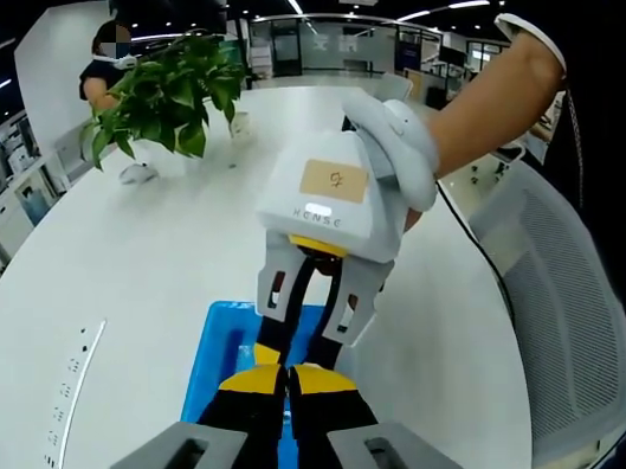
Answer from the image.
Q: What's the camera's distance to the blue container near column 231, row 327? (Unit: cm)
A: 26.2 cm
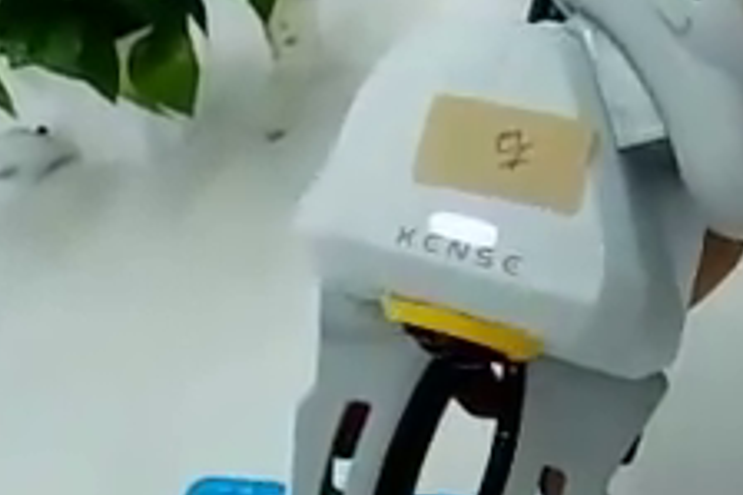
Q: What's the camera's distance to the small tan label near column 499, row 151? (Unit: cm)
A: 10.0 cm
